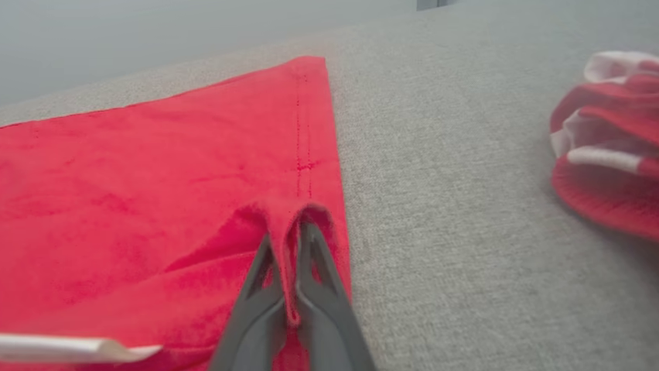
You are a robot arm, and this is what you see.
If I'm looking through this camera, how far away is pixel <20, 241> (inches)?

5.7 inches.

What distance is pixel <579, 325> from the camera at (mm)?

111 millimetres.

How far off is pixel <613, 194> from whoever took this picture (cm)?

12.6 centimetres.

